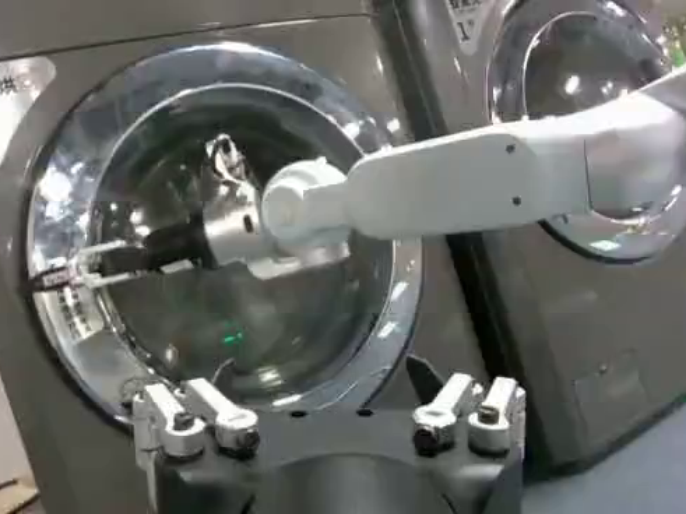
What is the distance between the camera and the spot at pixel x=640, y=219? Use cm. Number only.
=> 94.0
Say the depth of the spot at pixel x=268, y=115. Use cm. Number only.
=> 68.5
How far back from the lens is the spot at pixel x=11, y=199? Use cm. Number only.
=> 52.2
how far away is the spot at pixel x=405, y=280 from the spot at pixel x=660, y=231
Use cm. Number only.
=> 56.7
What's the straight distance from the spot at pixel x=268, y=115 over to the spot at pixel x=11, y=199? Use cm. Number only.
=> 36.2
